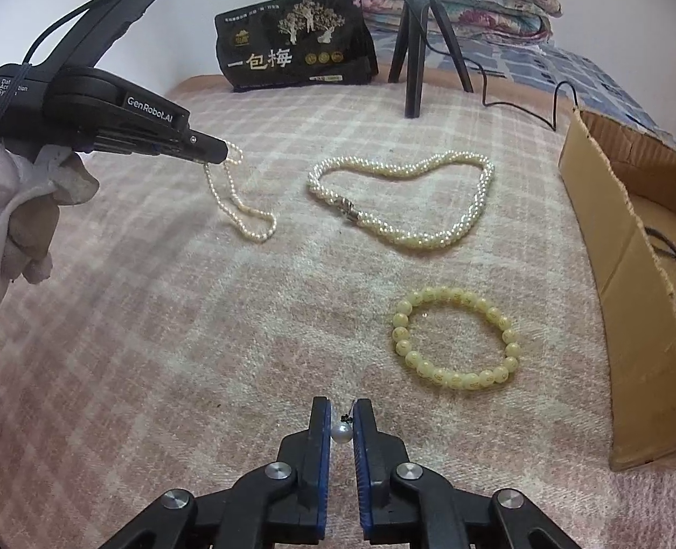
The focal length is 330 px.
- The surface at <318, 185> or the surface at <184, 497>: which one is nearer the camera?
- the surface at <184, 497>
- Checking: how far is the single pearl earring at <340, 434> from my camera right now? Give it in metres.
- 0.117 m
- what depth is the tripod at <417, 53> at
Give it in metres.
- 0.303 m
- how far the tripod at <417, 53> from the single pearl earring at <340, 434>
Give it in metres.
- 0.373 m
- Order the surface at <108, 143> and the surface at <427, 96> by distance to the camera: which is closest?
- the surface at <108, 143>
